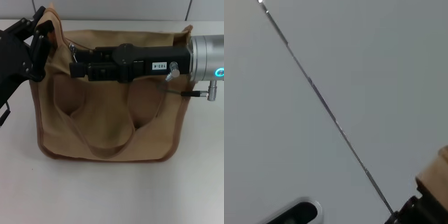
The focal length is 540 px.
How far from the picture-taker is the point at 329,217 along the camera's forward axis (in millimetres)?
733

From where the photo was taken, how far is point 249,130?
2.360 feet

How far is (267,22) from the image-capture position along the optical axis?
708 millimetres

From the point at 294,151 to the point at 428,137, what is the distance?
18.0cm

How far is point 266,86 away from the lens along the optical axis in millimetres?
715

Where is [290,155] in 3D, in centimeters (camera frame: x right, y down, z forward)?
(-6.0, 5.7, 72.4)

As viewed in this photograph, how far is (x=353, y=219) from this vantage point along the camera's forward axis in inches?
28.90

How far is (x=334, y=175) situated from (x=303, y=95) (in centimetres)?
11.3

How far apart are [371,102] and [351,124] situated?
1.60 inches

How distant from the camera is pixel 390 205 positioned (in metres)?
0.734

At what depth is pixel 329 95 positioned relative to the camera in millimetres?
719

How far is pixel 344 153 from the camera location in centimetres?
72.6

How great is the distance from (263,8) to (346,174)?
0.792 ft

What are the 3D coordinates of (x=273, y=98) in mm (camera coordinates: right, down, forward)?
(-81, -18, 717)

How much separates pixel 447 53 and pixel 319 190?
0.822ft

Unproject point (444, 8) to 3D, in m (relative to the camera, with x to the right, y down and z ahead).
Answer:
(0.144, -0.138, 0.713)

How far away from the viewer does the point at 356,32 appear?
712mm

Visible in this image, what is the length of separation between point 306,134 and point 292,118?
2.8 cm
